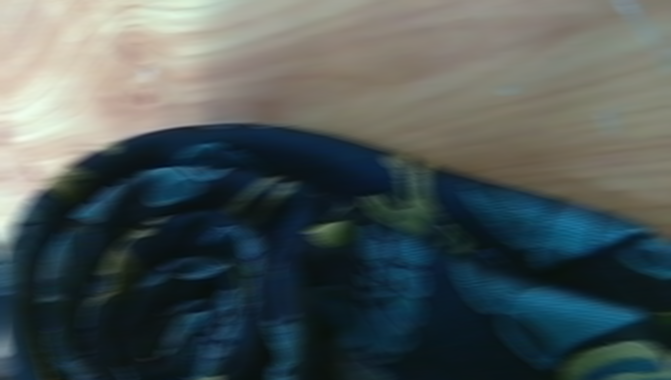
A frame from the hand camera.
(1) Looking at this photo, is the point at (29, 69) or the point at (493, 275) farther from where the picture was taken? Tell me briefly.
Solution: My answer is the point at (29, 69).
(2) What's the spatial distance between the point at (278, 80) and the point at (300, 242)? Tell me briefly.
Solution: Roughly 3.6 cm in a straight line.
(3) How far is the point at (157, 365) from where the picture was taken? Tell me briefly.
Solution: It's about 12.3 cm away.
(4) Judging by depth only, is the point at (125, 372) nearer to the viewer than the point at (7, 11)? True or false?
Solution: True
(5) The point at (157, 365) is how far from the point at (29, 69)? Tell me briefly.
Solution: About 12.0 cm apart.
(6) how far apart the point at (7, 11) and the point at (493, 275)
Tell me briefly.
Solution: My estimate is 15.6 cm.
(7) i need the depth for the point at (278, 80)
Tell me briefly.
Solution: I'd say 14.7 cm.
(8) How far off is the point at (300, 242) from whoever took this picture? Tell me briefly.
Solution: Approximately 12.9 cm.
